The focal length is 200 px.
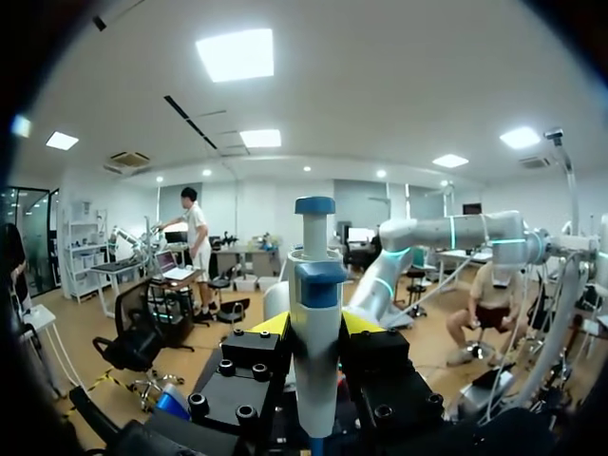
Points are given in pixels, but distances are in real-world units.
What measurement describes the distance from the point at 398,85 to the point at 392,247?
186.9 centimetres

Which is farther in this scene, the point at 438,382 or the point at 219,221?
the point at 219,221

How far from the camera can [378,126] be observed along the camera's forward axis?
247.4cm

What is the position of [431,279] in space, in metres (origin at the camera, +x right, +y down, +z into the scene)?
(2.754, 0.991, 4.067)

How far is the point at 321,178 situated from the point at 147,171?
14.522 feet

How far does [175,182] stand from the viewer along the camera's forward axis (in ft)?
14.81

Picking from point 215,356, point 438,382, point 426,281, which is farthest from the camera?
point 426,281

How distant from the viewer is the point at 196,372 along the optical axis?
1269 millimetres

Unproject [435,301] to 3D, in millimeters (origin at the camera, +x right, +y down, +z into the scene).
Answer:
(2105, 1112, 2908)

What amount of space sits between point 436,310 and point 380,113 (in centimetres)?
293.2

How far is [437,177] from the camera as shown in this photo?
176.41 inches

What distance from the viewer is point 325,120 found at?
2.38m

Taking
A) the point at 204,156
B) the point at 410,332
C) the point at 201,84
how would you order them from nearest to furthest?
the point at 201,84 < the point at 410,332 < the point at 204,156

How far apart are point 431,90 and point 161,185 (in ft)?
21.33

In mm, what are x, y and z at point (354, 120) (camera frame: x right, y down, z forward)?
(554, -1580, 2353)

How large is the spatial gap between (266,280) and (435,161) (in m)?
4.35

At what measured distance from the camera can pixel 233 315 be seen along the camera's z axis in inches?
68.85

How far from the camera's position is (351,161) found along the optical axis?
3.91 m

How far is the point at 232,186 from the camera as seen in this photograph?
199.58 inches

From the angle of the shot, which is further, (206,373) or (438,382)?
(438,382)

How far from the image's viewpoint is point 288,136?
9.537 feet

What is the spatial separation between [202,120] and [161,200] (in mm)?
4303

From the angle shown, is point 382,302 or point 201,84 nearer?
point 382,302
